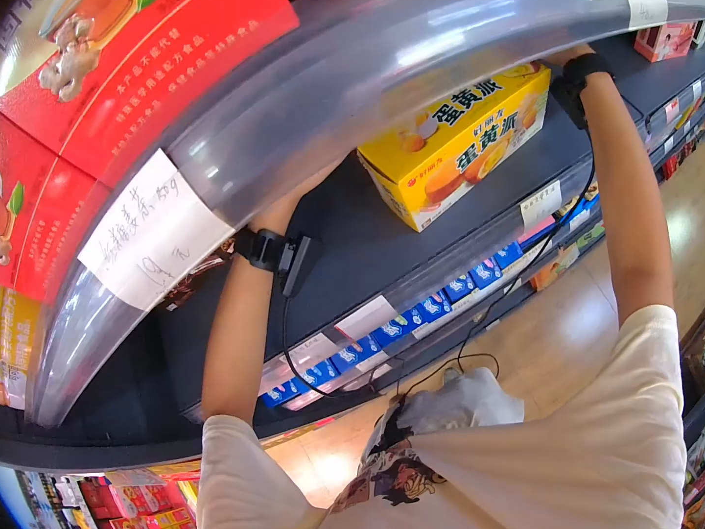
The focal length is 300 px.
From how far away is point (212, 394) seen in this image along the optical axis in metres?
0.27

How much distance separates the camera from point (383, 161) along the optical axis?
0.852 feet

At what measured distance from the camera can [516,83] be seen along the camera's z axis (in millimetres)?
234

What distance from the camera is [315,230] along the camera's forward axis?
342mm

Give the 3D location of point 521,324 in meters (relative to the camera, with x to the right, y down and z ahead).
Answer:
(0.751, 0.276, 1.186)

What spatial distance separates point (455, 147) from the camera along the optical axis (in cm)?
25.0

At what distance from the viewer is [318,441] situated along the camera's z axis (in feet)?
4.69

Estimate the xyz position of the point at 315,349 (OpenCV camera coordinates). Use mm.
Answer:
(-47, 102, 353)

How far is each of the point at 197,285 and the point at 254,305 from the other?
8.95 inches

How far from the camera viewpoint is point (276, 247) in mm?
286

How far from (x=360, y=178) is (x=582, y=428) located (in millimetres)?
337

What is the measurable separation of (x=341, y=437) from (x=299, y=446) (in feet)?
0.86

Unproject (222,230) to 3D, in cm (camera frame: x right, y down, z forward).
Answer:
(-5.1, -1.3, 11.0)

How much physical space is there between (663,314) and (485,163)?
24.7 centimetres

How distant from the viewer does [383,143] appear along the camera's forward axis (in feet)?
0.87

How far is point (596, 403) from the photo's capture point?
0.520 feet
